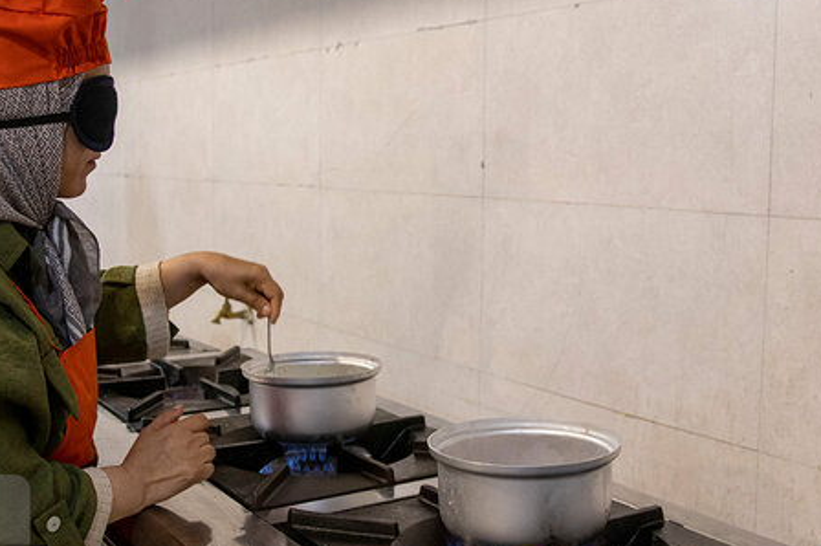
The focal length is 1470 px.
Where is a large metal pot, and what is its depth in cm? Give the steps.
Pixel: (523, 484)
Edges: (440, 480), (609, 486)
Apparent span = √((609 − 440)² + (486 − 480)²) = 169 px
True span ≈ 19.4 cm
Distance = focal length × true span / apparent span = 1470 × 19.4 / 169 = 168.7 cm
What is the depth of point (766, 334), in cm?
190.1
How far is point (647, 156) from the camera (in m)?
2.06
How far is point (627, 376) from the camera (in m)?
2.11
